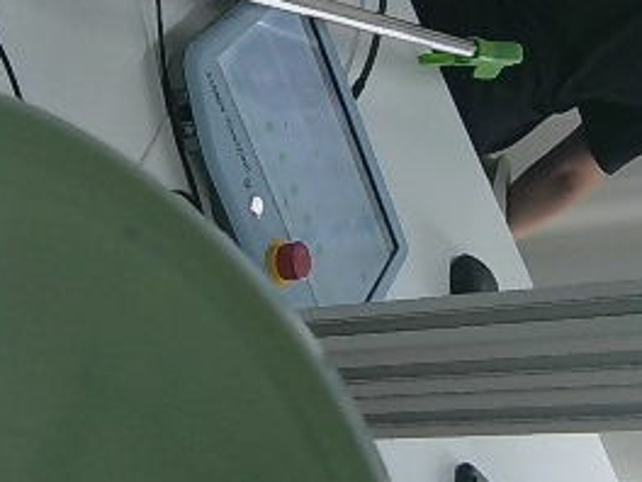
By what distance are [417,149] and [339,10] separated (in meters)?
0.300

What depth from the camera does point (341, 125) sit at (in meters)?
0.979

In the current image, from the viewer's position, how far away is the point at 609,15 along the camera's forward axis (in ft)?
4.957

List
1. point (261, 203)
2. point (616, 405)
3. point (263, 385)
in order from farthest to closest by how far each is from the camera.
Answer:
point (261, 203)
point (616, 405)
point (263, 385)

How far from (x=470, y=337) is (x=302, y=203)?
1.474ft

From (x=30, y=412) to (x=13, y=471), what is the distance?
0.46 inches

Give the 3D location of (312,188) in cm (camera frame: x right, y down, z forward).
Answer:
(-0.7, -4.3, 92.4)

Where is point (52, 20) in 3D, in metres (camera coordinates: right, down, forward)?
(-0.168, -0.137, 0.702)

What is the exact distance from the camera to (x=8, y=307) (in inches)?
8.54

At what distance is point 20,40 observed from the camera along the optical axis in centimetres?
67.5

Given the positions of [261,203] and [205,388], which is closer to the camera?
[205,388]

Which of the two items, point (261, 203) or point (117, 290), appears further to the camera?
point (261, 203)

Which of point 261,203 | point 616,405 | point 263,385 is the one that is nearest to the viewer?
point 263,385

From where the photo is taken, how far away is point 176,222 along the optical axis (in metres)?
0.196

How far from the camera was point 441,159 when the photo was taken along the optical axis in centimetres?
126.0

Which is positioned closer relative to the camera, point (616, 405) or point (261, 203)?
point (616, 405)

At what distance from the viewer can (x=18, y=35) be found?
2.214 feet

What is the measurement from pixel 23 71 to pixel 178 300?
51.0 centimetres

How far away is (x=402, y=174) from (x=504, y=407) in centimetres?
68.3

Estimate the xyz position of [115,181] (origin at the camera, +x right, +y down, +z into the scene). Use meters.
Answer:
(-0.036, -0.010, 0.199)

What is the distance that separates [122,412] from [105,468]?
0.011 metres

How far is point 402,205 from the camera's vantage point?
45.38 inches

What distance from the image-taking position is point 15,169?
208 mm
